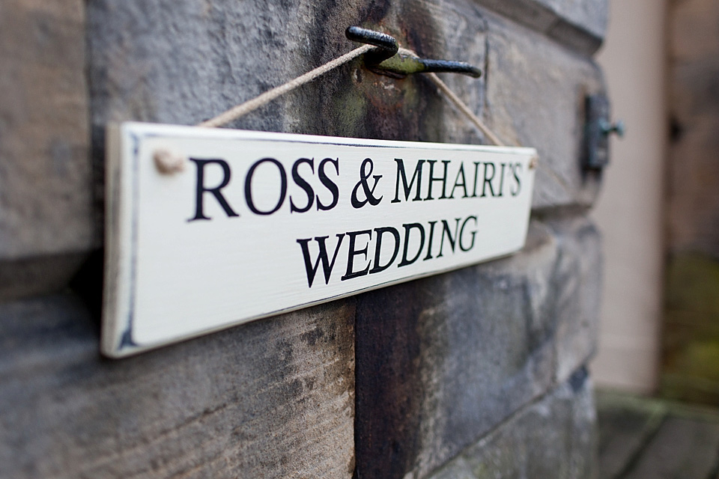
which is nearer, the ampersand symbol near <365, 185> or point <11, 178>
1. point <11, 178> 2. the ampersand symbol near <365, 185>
1.
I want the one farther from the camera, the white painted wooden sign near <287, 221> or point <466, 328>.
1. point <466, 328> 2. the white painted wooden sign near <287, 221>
1.
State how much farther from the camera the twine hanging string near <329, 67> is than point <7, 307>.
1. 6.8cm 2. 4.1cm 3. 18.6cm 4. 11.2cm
4.
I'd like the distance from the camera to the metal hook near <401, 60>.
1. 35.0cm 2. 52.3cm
2.
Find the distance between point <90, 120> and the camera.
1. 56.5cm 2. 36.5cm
2.
